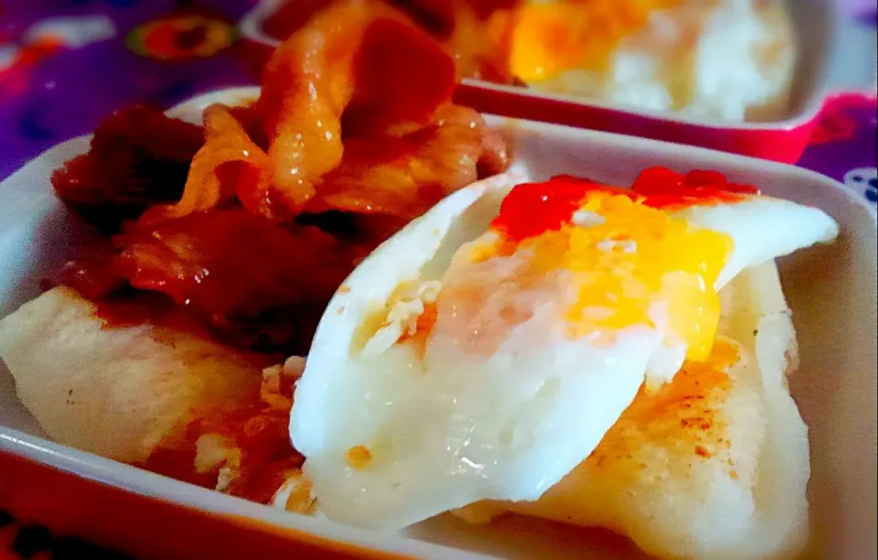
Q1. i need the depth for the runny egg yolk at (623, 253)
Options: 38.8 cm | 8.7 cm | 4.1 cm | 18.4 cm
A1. 18.4 cm

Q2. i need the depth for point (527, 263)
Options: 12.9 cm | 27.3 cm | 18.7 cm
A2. 18.7 cm

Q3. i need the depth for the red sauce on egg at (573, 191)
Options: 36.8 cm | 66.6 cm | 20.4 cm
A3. 20.4 cm

